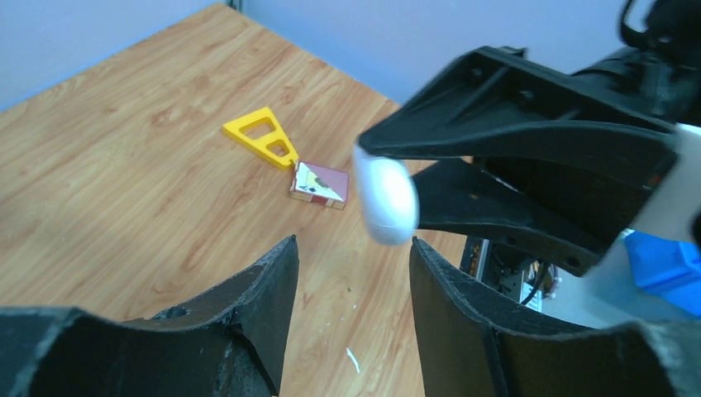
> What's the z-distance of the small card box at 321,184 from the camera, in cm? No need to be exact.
59
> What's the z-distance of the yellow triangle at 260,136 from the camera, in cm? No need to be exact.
62
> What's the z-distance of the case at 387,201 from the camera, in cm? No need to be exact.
15
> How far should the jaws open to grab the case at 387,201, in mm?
25
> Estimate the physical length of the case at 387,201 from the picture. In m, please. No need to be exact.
0.04
